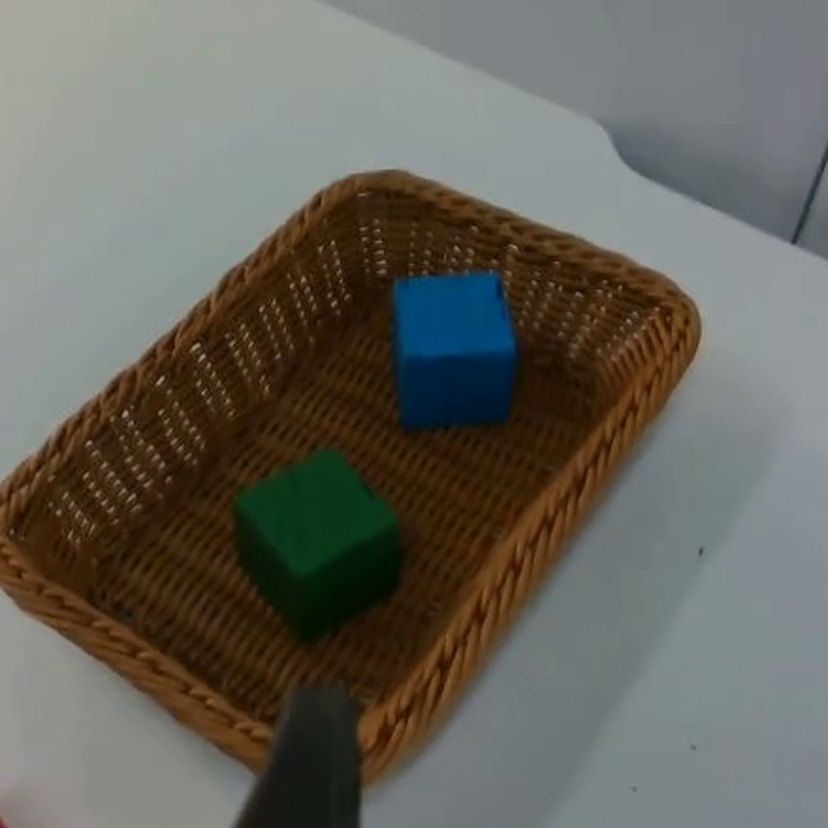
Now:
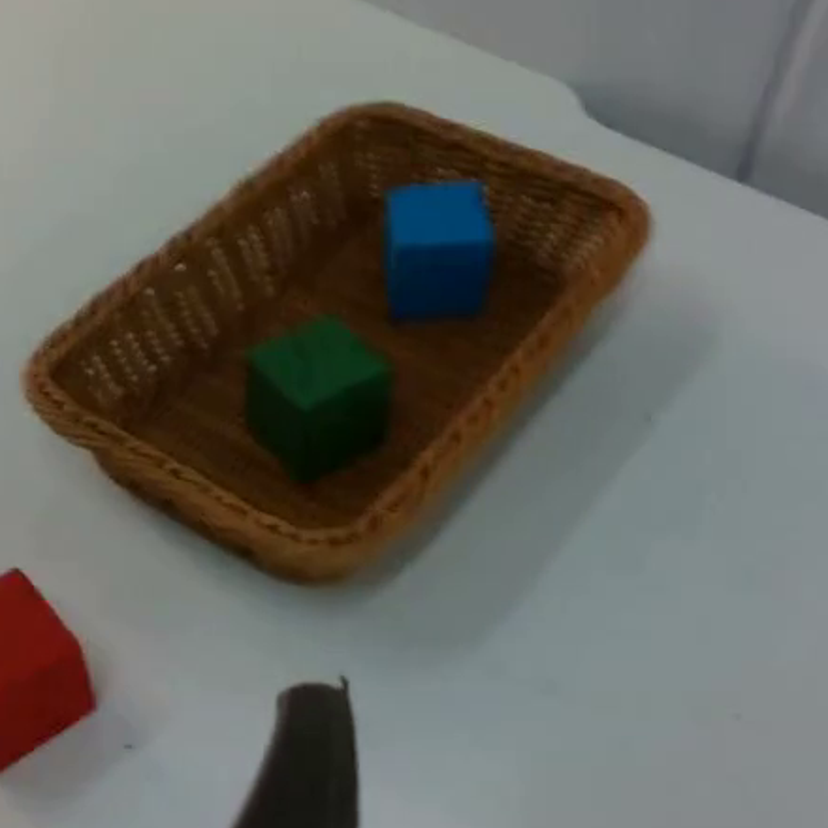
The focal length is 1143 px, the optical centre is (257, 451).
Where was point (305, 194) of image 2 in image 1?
[302, 280]
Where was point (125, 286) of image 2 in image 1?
[97, 412]
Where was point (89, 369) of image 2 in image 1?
[57, 510]
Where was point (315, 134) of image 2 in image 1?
[311, 213]
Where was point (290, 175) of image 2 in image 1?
[286, 264]
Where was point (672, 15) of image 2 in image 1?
[719, 55]
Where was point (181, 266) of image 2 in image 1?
[162, 380]
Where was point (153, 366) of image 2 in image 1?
[132, 494]
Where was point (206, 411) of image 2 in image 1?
[193, 546]
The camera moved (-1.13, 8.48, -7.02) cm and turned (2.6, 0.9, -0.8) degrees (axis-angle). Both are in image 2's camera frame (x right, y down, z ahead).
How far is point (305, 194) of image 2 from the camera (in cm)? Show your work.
In image 1: (302, 280)
Lens distortion: small
With the camera's turn undone = (302, 280) rotated by (-2.6, -0.9, 0.8) degrees = (286, 333)
Shift in y = 333 − 194 = 139 px
Pixels from centre = 333 − 451 = -118 px
Depth = (focal length × move down − pixels from centre × move ahead) / shift = (1143 × 8.48 − (-118) × (-7.02)) / 139 = (9692.64 − 828.36) / 139 = 8864.28 / 139 = 63.8 cm
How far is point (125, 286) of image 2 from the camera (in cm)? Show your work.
In image 1: (97, 412)
Lens distortion: small
With the camera's turn undone = (97, 412) rotated by (-2.6, -0.9, 0.8) degrees = (79, 461)
Shift in y = 461 − 286 = 175 px
Pixels from centre = 461 − 451 = 10 px
Depth = (focal length × move down − pixels from centre × move ahead) / shift = (1143 × 8.48 − 10 × (-7.02)) / 175 = (9692.64 − (-70.2)) / 175 = 9762.84 / 175 = 55.8 cm
